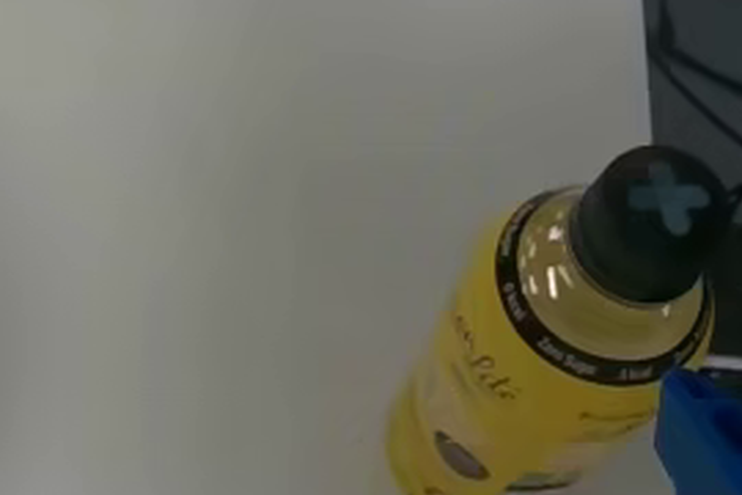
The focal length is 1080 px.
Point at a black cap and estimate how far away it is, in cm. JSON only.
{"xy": [652, 221], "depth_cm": 23.3}
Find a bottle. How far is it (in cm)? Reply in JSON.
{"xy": [561, 331], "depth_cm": 25.8}
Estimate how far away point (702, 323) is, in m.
0.265
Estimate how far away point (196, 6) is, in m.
0.518
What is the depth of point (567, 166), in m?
0.480
